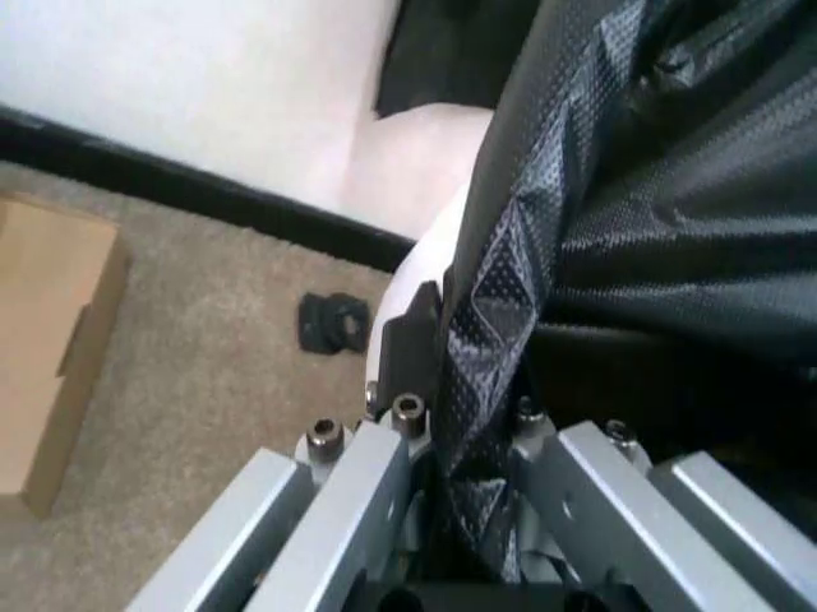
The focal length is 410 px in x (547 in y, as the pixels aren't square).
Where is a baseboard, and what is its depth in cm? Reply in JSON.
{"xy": [44, 145], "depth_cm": 40.6}
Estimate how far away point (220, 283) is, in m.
0.455
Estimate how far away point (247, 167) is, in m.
0.442
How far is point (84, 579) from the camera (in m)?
0.309
